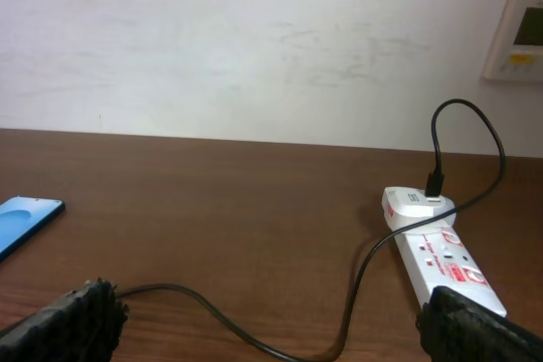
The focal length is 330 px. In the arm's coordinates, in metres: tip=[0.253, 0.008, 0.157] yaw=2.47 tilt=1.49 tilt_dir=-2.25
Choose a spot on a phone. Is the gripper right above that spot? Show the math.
Phone: at (0, 231)
Spot straight below the gripper: below the picture
Error right in the picture ≈ -0.302 m
Error up in the picture ≈ 0.219 m
Picture right, in the arm's axes = (cos(yaw), sin(yaw)) = (cos(2.47), sin(2.47)) = (-0.783, 0.622)
Picture up, in the arm's axes = (-sin(yaw), cos(yaw)) = (-0.622, -0.783)
Move = error right × picture right + error up × picture up = -0.302 × (-0.783, 0.622) + 0.219 × (-0.622, -0.783) = (0.100, -0.359) m
New position = tip + move = (0.253, 0.008) + (0.100, -0.359) = (0.353, -0.351) m
Distance to move = √(0.100² + (-0.359)²) = 0.373 m
Lined up (within 0.02 m)? 0.373 ≥ 0.02, so no
